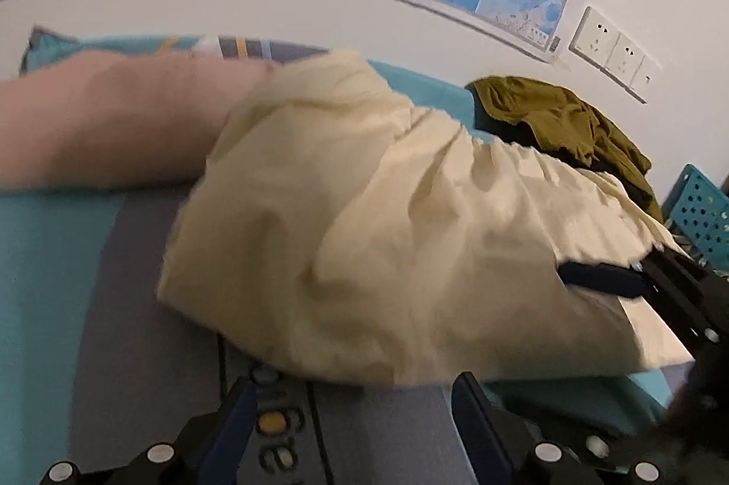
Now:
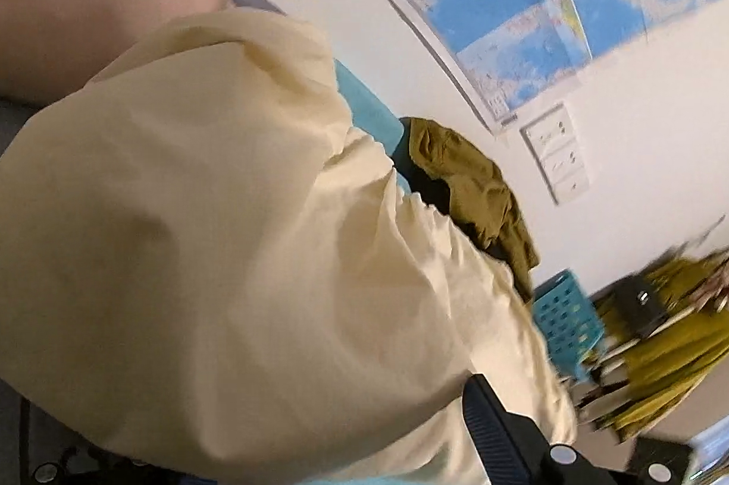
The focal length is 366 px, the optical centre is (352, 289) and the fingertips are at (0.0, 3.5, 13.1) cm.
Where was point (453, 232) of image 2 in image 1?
[541, 159]
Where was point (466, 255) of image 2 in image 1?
[560, 174]
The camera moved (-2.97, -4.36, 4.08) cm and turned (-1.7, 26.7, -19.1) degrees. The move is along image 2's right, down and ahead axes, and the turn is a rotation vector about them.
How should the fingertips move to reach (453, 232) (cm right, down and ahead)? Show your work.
Same point in image 1: (541, 159)
Lens distortion: too large to triangulate
Depth by eye: about 32.7 cm
Right of the camera: about 9.4 cm
Down from the camera: about -5.3 cm
Offset = (right, down, depth) - fingertips = (9.4, -5.3, 32.7) - (0.0, 3.5, 13.1) = (9.4, -8.8, 19.6) cm
Between the fingers? no
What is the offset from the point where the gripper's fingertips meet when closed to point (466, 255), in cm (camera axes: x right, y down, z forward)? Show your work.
Same point in image 1: (560, 174)
Lens distortion: too large to triangulate
Depth by eye: about 32.9 cm
Right of the camera: about 10.6 cm
Down from the camera: about -3.2 cm
Offset = (right, down, depth) - fingertips = (10.6, -3.2, 32.9) - (0.0, 3.5, 13.1) = (10.6, -6.7, 19.8) cm
Between the fingers? no
